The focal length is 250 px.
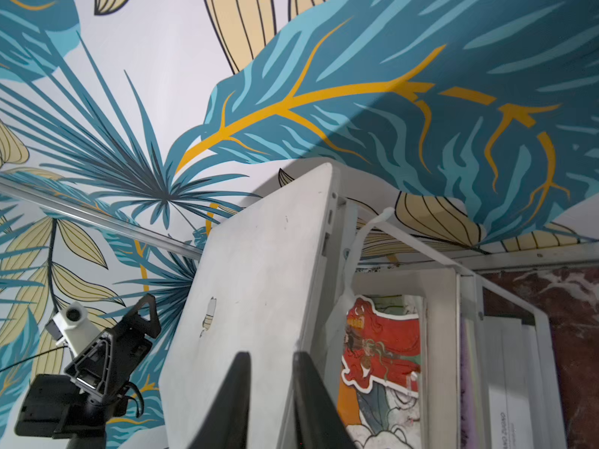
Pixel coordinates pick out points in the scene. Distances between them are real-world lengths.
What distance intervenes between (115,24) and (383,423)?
42.8 cm

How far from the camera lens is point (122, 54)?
9.22 inches

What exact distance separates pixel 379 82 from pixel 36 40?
351 mm

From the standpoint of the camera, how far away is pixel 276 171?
36.3 centimetres

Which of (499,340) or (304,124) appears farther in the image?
(499,340)

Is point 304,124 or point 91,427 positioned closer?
point 304,124

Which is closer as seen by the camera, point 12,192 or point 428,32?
point 428,32

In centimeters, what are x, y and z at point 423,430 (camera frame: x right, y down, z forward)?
(10.0, 15.7, 22.2)

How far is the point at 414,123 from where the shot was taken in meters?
0.255

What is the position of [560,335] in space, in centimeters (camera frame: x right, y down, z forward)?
(31.2, 12.4, 34.7)

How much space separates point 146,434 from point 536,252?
93.7cm

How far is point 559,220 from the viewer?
348mm

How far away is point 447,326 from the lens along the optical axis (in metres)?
0.244

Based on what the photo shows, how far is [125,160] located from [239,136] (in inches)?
9.75

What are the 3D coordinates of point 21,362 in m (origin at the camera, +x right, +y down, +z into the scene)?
(-0.667, 0.310, 0.532)

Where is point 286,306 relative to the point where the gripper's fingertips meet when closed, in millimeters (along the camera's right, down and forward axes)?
(3, -7, 43)

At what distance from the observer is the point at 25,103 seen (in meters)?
0.320

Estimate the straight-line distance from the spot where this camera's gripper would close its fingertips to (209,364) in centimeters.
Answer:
13.6

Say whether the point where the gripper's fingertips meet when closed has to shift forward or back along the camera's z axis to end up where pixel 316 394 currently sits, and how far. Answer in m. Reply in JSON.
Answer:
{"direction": "back", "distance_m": 0.022}

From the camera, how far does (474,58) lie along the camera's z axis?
19.8 centimetres

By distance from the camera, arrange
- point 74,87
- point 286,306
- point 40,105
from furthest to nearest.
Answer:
point 40,105
point 74,87
point 286,306

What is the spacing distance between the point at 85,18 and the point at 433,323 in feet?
1.361

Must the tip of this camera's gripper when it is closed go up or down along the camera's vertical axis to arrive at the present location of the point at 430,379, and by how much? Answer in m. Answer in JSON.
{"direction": "down", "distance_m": 0.075}

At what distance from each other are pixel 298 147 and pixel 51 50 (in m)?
0.291

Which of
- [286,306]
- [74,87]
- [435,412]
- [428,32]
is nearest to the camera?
[286,306]

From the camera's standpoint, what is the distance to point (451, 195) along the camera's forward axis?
0.343 metres

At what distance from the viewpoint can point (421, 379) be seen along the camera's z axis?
0.236m
